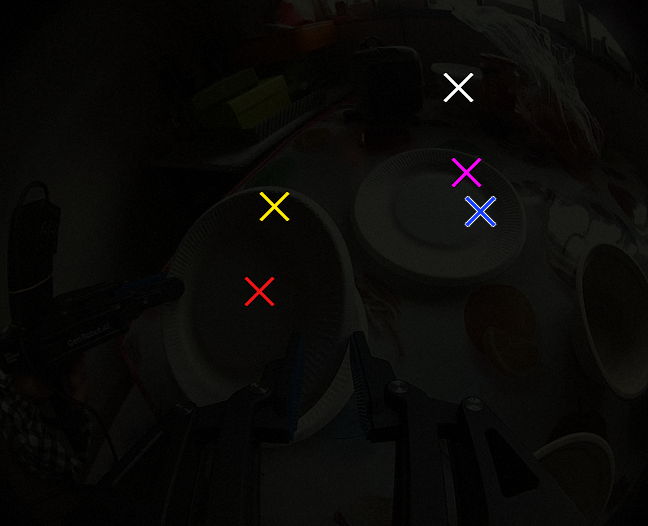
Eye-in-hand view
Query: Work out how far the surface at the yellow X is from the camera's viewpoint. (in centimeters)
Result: 17.2
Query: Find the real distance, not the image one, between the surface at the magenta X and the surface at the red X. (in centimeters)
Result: 24.5
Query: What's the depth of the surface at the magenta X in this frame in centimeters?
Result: 22.6
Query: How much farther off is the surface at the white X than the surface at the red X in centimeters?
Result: 11.2
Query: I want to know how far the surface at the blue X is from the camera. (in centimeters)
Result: 20.4
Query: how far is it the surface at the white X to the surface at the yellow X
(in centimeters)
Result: 38.3
